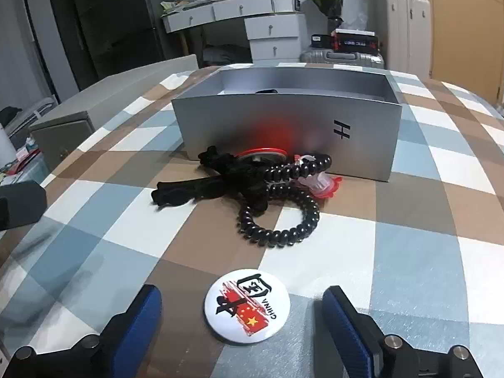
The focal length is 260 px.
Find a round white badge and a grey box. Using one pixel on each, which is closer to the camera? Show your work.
Round white badge: at (247, 305), depth ~ 12.0 cm
Grey box: at (341, 114), depth ~ 15.6 cm
Comparison: 12.0 < 15.6
Closer to the camera: round white badge
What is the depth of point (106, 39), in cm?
158.1
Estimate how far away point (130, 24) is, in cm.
141.9
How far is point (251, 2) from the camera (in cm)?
114.8
